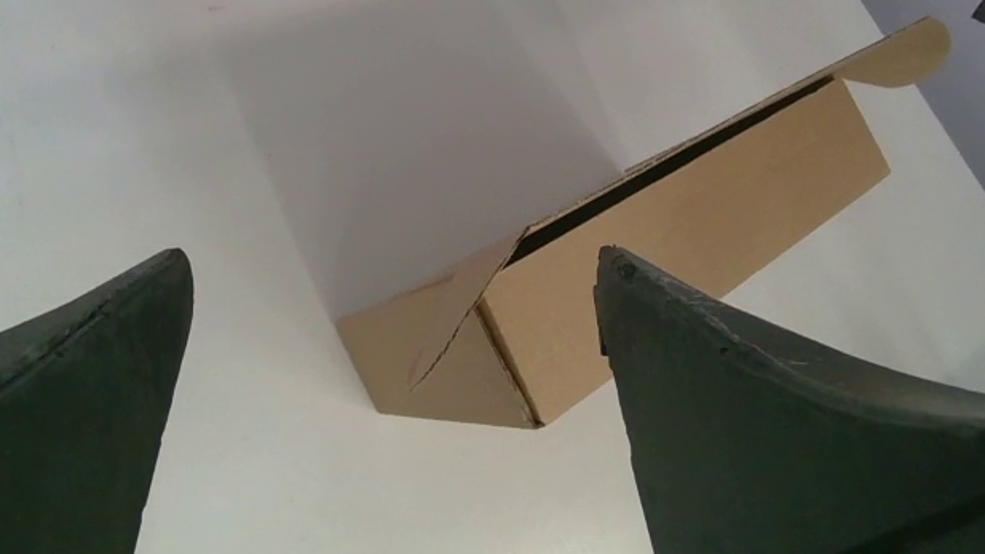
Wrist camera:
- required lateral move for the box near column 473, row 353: Right
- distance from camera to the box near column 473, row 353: 27 centimeters
